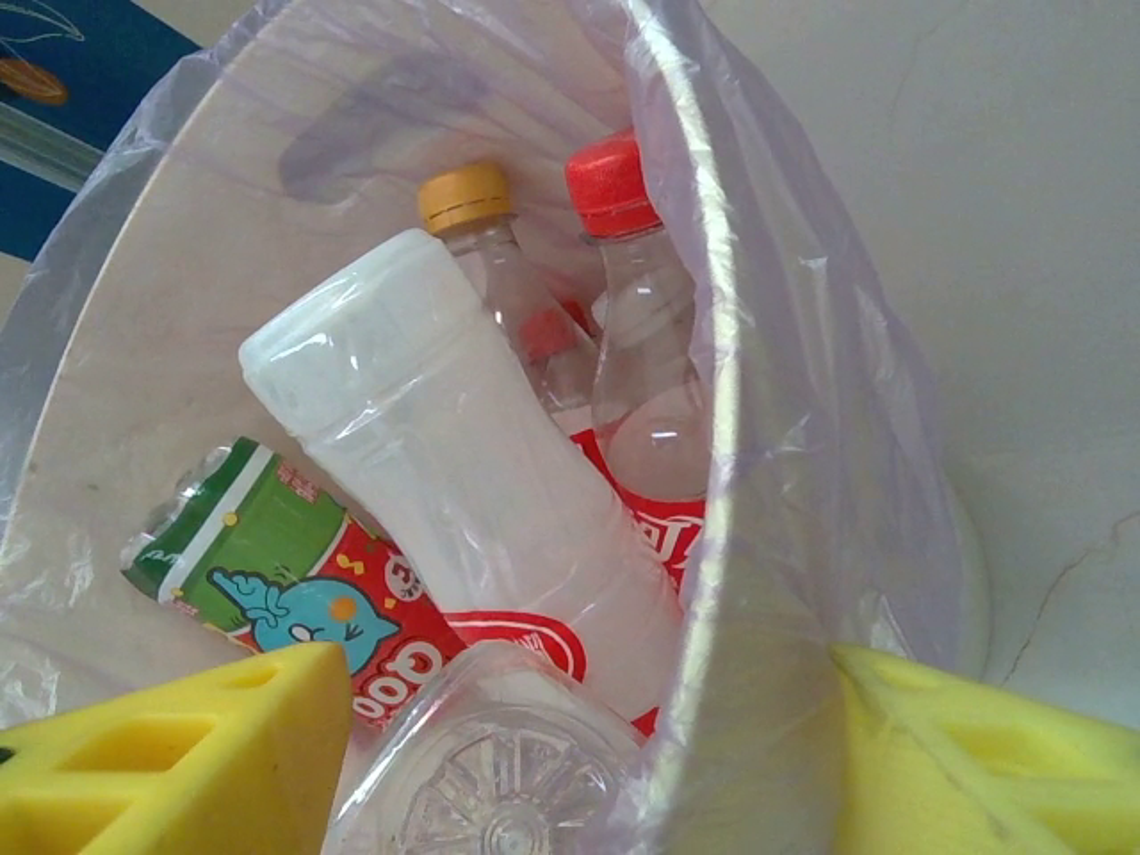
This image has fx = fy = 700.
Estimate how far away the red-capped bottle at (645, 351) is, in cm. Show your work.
Real span ≈ 10.6 cm
Opposite edges: (621, 133), (670, 574)
Span in pixels = sqrt((670 - 621)^2 + (574 - 133)^2) = 444 px
Depth = focal length * real span / span in pixels = 700 * 10.6 / 444 = 16.7 cm
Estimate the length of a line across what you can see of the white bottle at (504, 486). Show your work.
Real span ≈ 4.8 cm
Opposite edges: (407, 554), (569, 442)
Span in pixels = sqrt((569 - 407)^2 + (554 - 442)^2) = 197 px
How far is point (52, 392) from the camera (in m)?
0.232
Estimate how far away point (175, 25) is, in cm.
61.3
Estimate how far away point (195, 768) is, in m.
0.062
